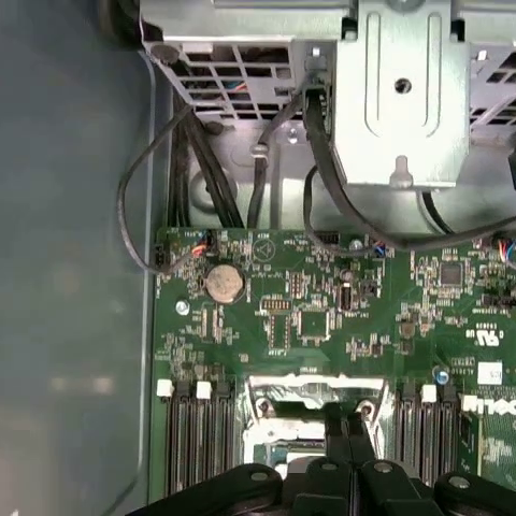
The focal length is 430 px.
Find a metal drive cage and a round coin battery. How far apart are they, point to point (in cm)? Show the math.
Metal drive cage: at (402, 86), depth ≈ 15.8 cm
Round coin battery: at (224, 284), depth ≈ 23.1 cm
Difference across the image ≈ 11.1 cm
Depth difference = 23.1 - 15.8 = 7.3 cm
Total distance = sqrt(difference across the image^2 + depth difference^2) = sqrt(11.1^2 + 7.3^2) = 13.3 cm
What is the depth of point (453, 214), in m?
0.248
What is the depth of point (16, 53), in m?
0.131
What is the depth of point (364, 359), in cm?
23.5
